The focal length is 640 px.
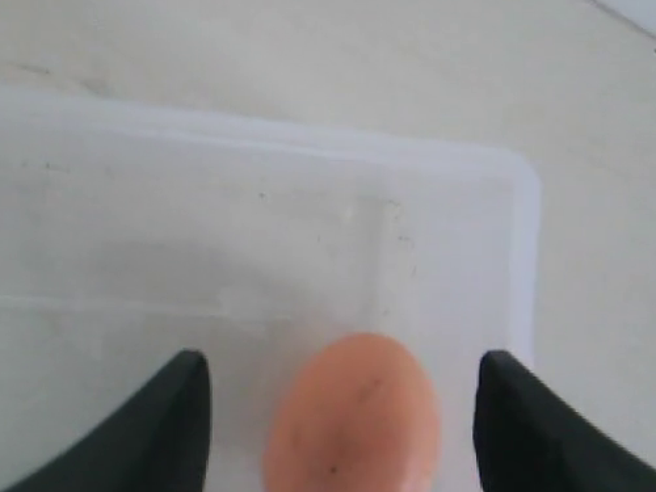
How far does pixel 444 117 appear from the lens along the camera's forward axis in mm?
204

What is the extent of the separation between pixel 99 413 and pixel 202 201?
6.4cm

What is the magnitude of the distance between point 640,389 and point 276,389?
0.12 meters

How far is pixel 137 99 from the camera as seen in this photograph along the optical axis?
7.36 inches

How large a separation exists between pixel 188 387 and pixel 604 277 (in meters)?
0.16

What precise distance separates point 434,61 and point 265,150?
0.204 feet

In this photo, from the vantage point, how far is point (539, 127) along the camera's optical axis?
0.21 m

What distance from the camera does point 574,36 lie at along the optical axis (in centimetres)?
21.4

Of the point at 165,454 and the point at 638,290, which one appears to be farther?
the point at 638,290

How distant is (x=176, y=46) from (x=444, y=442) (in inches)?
5.62

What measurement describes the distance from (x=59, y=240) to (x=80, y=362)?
34 millimetres

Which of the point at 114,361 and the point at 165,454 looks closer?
the point at 165,454

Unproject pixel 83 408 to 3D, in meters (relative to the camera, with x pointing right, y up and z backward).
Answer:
(-0.066, -0.044, -0.181)

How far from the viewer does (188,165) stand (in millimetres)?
189

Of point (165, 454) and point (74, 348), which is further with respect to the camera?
point (74, 348)

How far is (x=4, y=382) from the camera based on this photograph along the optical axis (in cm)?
17.8

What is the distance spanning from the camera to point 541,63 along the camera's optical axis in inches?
8.33

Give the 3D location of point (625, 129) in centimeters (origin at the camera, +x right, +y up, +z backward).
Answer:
(10.1, 4.0, -21.6)

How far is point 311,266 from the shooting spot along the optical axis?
19.4 centimetres

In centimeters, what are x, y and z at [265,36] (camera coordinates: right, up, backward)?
(-1.9, 6.3, -19.5)

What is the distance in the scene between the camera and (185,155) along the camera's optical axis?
18.9 cm
